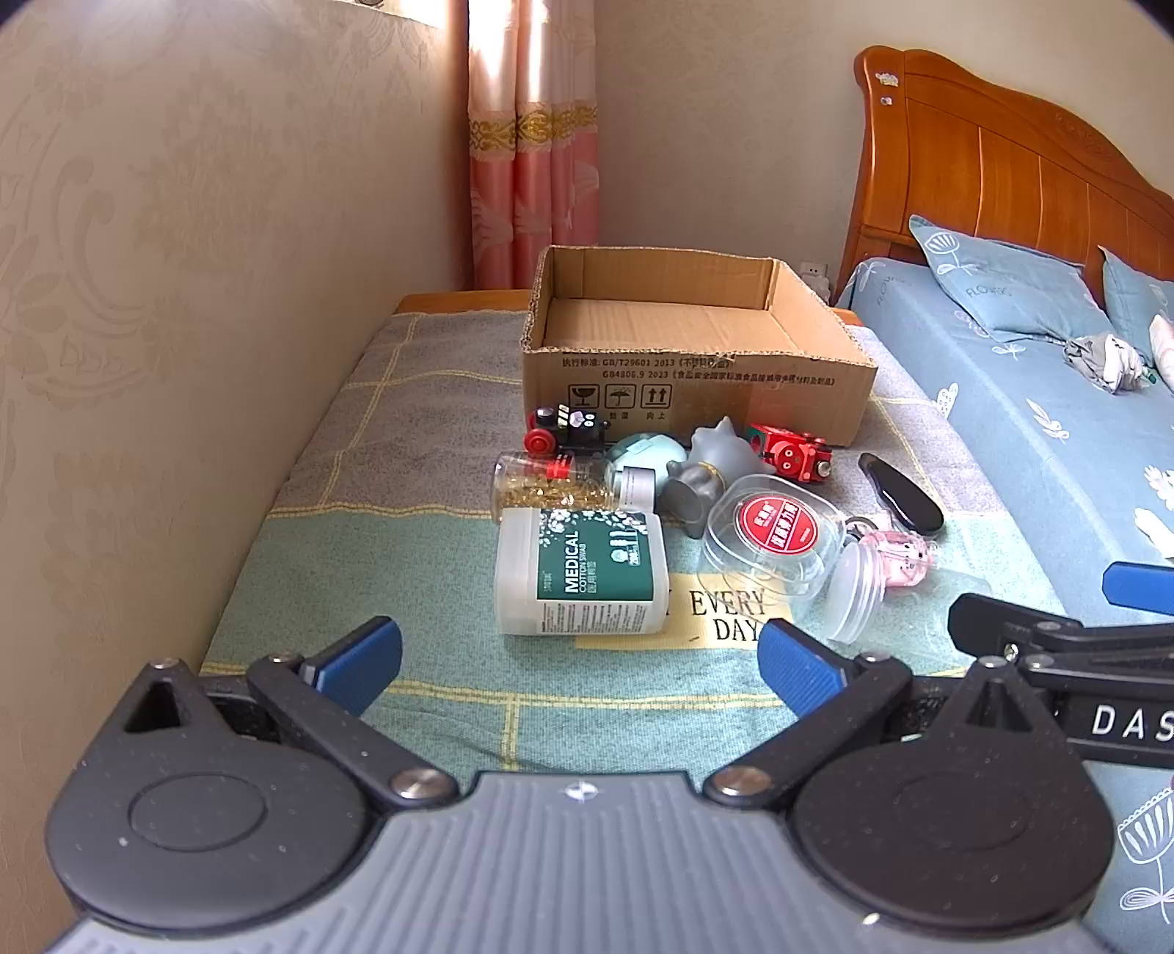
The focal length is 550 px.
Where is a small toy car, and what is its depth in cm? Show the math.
Location: (556, 428)
Edge pixels: (527, 431), (606, 426)
Span in the image = sqrt((606 - 527)^2 + (431 - 426)^2) = 79 px
Physical span: about 4.9 cm
Depth = focal length * physical span / span in the image = 550 * 4.9 / 79 = 34.1 cm
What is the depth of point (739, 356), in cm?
33.9
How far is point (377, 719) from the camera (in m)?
0.23
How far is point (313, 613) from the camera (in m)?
0.28
